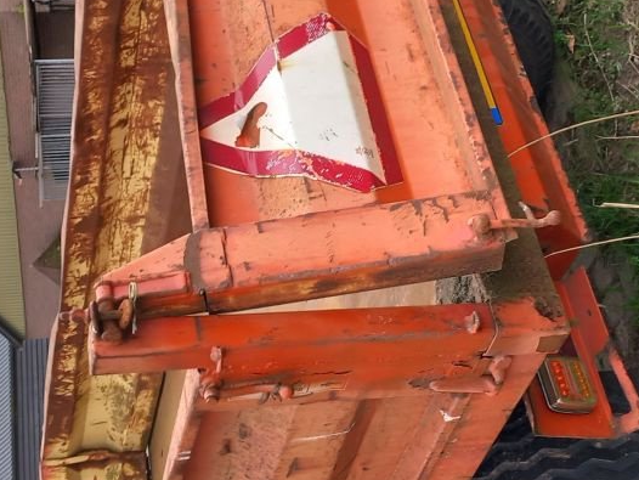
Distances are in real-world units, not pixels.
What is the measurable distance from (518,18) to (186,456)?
7.51ft

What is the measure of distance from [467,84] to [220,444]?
1.04 meters

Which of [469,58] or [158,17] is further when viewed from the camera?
[158,17]

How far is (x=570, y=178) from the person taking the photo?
12.3ft

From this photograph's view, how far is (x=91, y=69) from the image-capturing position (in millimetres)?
3078

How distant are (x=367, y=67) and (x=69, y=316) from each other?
108 cm

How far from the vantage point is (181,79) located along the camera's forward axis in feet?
6.73

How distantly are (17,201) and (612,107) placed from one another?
585 centimetres

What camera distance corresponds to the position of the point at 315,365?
1841 millimetres

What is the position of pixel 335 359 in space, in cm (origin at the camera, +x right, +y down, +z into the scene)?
(4, 24, 184)

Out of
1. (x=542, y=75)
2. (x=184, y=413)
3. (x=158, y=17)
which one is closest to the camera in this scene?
(x=184, y=413)

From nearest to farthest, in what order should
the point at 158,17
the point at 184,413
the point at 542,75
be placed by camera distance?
the point at 184,413, the point at 158,17, the point at 542,75

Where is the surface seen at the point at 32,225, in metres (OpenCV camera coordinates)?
(-2.52, -0.14, 8.13)

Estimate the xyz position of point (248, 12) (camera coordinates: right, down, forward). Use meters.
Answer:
(-0.17, -0.56, 2.20)

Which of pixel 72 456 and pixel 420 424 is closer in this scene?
pixel 420 424

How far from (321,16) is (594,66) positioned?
1.96 metres

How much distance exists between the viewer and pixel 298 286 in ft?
5.61

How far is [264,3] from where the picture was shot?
2180 millimetres

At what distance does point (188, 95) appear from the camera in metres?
2.05

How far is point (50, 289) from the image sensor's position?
8.75 m

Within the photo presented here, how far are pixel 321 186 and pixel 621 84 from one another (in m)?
2.03

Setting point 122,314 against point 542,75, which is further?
point 542,75

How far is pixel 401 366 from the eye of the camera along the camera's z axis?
188cm
